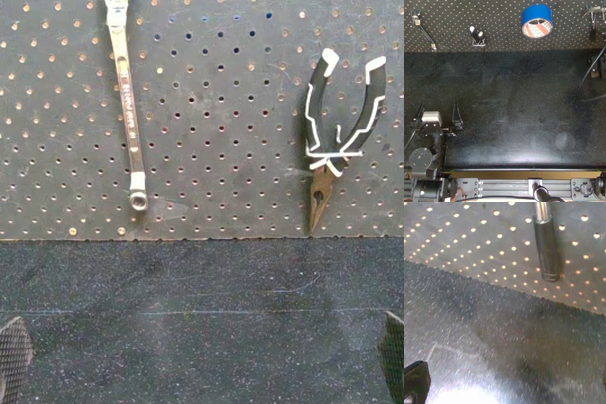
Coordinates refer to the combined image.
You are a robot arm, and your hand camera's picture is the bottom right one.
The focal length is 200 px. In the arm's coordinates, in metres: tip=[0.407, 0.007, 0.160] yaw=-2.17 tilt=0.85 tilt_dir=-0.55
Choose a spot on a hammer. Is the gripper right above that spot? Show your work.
Hammer: at (545, 235)
Spot straight below the gripper: (522, 372)
Gap right in the picture ≈ 0.017 m
Gap up in the picture ≈ 0.095 m
Picture right, in the arm's axes = (cos(yaw), sin(yaw)) = (cos(-2.17), sin(-2.17)) = (-0.564, -0.826)
Picture up, in the arm's axes = (-sin(yaw), cos(yaw)) = (0.826, -0.564)
Move = gap right × picture right + gap up × picture up = 0.017 × (-0.564, -0.826) + 0.095 × (0.826, -0.564) = (0.069, -0.068) m
Target = tip + move = (0.407, 0.007) + (0.069, -0.068) = (0.476, -0.061) m
Distance to move = √(0.069² + (-0.068)²) = 0.097 m
Lined up (within 0.02 m)? 0.097 ≥ 0.02, so no
